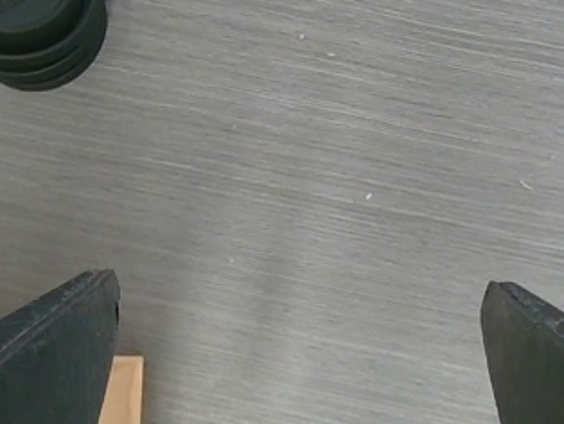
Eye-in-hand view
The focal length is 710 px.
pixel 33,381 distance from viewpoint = 4.2 inches.
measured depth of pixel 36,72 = 16.6 inches.
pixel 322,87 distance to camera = 17.2 inches.
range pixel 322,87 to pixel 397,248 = 4.3 inches.
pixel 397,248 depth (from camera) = 16.7 inches.
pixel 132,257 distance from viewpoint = 17.0 inches.
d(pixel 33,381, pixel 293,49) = 14.1 inches.
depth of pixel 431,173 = 16.8 inches.
